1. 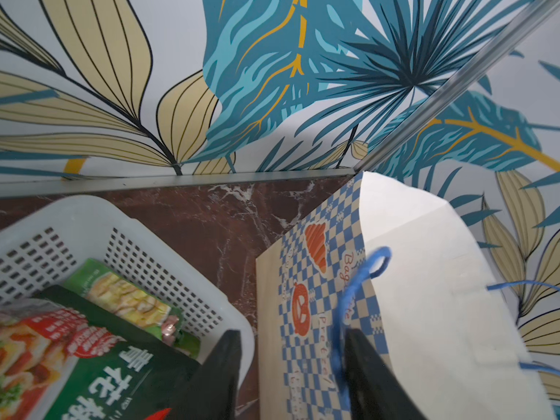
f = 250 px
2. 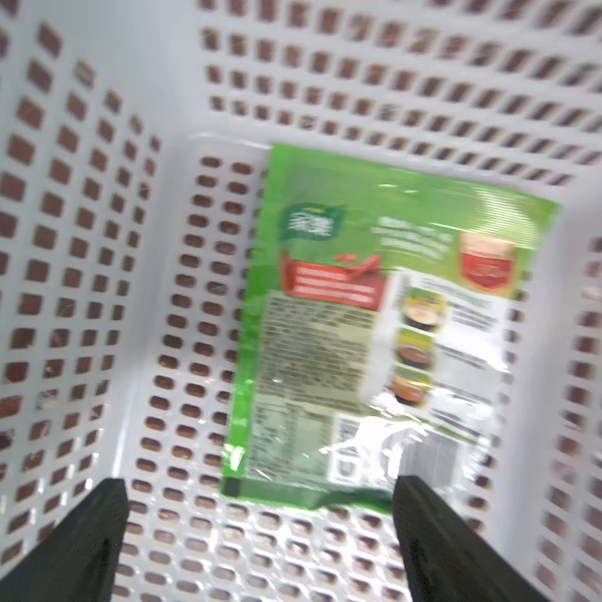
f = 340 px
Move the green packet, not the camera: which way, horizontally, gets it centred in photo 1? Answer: right
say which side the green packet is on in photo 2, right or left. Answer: right
